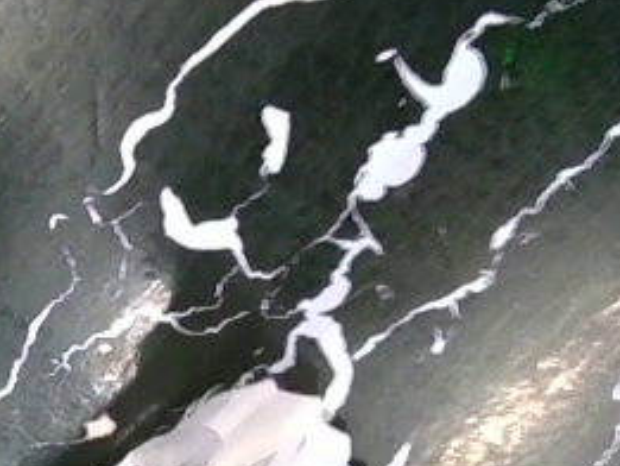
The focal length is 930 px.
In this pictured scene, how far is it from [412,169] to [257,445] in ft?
0.186

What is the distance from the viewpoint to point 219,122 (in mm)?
157

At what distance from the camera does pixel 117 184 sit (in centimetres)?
16.1

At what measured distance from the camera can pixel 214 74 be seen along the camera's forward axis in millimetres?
155

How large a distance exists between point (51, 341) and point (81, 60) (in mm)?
54

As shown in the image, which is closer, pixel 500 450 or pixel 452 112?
pixel 452 112

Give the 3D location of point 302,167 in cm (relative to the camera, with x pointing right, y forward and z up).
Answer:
(-0.2, 16.0, 1.1)

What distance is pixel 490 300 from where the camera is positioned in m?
0.170

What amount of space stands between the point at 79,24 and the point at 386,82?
50 mm

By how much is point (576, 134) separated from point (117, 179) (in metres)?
0.075

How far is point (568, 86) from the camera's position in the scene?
15.6 cm

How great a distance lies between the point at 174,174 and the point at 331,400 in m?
0.053

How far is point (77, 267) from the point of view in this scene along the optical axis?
0.548 feet

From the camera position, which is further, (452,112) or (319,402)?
(319,402)

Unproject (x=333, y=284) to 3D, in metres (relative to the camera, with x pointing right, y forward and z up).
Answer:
(0.004, 0.168, -0.009)

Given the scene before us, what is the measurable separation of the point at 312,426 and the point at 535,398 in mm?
41

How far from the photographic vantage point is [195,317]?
171mm

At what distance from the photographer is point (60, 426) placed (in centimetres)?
18.0

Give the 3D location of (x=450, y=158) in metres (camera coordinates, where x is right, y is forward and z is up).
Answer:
(0.022, 0.160, 0.012)

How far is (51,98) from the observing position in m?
0.156
